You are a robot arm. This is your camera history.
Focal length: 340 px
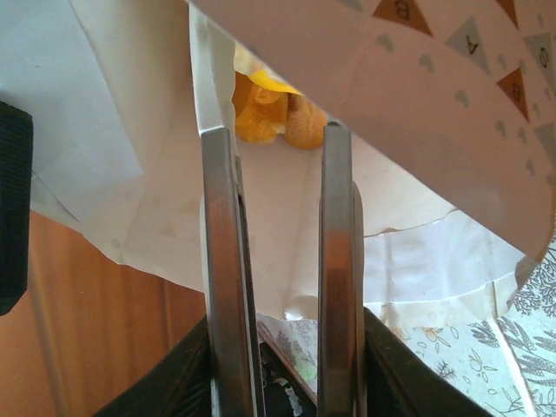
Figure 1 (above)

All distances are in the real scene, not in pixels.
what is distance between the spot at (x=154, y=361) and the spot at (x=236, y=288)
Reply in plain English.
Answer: The spot at (x=236, y=288) lies at a distance from the spot at (x=154, y=361) of about 757mm.
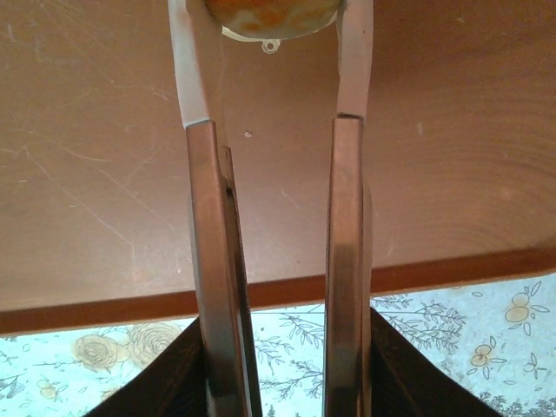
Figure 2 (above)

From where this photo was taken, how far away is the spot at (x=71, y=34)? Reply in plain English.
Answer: The z-distance from the camera to the spot at (x=71, y=34) is 145mm.
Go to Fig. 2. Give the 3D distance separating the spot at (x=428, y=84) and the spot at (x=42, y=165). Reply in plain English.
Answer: The direct distance between the spot at (x=428, y=84) and the spot at (x=42, y=165) works out to 187mm.
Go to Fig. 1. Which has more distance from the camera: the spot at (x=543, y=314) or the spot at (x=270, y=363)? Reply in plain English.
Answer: Depth comparison of the spot at (x=270, y=363) and the spot at (x=543, y=314): the farther is the spot at (x=270, y=363).
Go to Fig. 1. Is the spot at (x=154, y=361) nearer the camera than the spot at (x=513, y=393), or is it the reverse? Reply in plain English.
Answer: Of the spot at (x=513, y=393) and the spot at (x=154, y=361), the one nearer the lens is the spot at (x=513, y=393).
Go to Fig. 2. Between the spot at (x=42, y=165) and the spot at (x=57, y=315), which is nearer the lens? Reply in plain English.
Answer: Comparing how far the spot at (x=57, y=315) and the spot at (x=42, y=165) are from the camera, the nearer is the spot at (x=42, y=165).
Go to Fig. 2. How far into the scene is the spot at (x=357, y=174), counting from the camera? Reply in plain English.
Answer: From where the picture was taken, the spot at (x=357, y=174) is about 67mm away.
